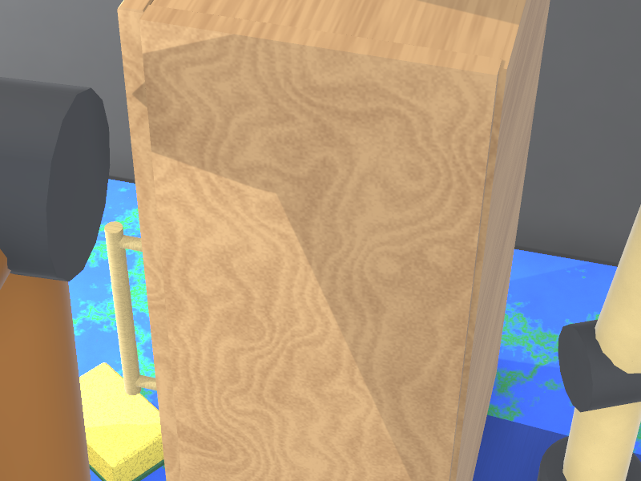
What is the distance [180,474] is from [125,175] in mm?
523

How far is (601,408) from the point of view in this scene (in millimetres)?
933

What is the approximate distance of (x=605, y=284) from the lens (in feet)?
4.067

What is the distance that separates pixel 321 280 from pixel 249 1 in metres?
0.161

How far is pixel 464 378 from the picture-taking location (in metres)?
0.770

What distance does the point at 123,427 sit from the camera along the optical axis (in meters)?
1.059

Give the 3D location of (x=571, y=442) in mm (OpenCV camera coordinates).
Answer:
(186, 149, 1002)

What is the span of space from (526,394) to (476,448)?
122 millimetres

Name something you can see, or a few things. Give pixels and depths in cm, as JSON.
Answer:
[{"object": "sponge", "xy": [119, 428], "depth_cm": 105.8}]

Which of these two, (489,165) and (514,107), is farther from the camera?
(514,107)

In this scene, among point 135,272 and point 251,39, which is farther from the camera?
point 135,272

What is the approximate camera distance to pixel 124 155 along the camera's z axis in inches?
52.99

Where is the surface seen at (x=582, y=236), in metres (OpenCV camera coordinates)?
(0.247, -0.003, 1.270)

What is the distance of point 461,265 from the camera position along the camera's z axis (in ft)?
2.314

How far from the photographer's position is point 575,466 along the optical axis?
1.006m

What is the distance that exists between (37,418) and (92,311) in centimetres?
48.6

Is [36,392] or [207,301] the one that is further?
[207,301]

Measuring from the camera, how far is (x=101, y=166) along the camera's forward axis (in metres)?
0.687
